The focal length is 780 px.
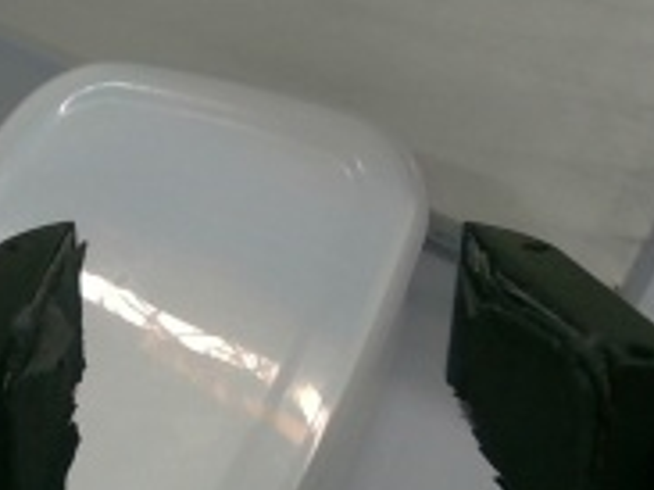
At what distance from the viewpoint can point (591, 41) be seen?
267 millimetres

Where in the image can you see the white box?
(162, 402)

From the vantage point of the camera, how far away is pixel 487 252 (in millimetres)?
96

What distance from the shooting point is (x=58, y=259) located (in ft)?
0.29

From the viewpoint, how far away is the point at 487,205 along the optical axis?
234 millimetres

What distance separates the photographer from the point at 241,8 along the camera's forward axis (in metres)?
0.29

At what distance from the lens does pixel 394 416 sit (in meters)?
0.22

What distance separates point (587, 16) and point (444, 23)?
46mm

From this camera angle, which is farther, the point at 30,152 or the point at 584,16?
the point at 584,16

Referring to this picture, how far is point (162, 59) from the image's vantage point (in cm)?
27.9

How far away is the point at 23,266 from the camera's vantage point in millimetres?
85

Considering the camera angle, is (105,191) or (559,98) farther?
(559,98)

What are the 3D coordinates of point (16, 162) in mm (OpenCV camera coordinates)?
(-80, -21, 190)

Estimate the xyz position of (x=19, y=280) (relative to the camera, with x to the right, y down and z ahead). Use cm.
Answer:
(-3.4, 0.4, 8.1)

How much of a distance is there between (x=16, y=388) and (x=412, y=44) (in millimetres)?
227

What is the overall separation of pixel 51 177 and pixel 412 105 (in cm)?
12.1

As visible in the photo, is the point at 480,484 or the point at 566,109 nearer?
the point at 480,484

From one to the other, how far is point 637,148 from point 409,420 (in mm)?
104
